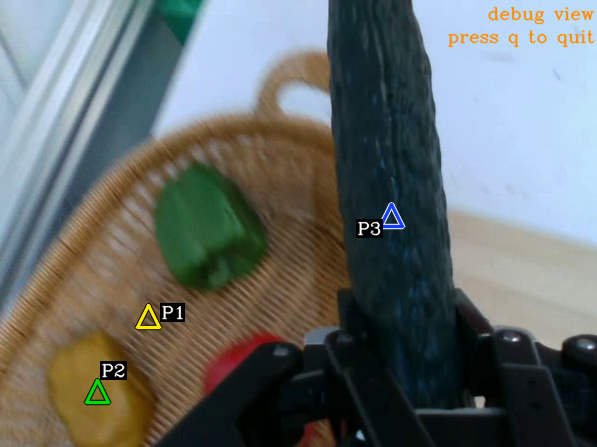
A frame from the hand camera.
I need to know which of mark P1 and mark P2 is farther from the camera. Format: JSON {"estimate": "mark P1"}
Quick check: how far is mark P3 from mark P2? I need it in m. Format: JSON {"estimate_m": 0.305}
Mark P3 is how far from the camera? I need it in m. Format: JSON {"estimate_m": 0.144}
